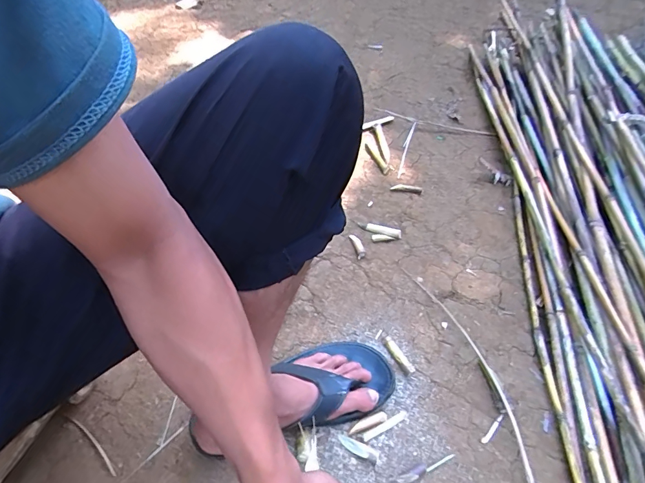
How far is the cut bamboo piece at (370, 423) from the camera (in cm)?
55.4
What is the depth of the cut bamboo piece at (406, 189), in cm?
85.4
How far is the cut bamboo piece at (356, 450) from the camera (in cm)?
53.6
